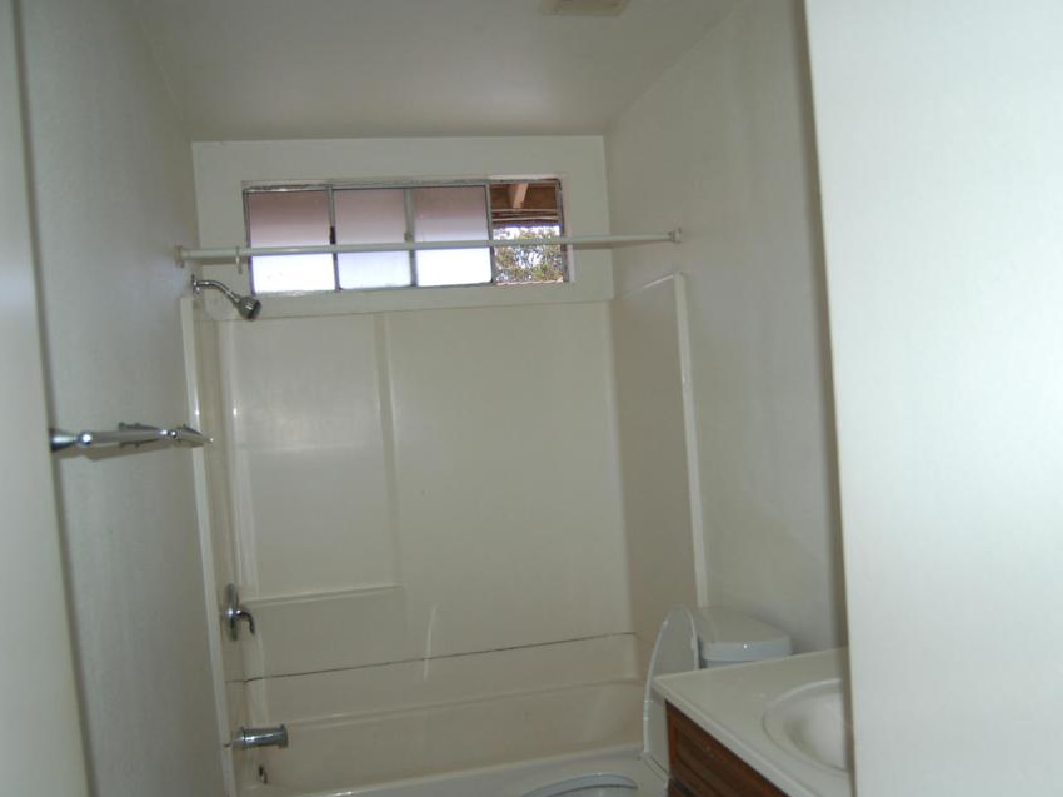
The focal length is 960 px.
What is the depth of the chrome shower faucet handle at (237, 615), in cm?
313.2
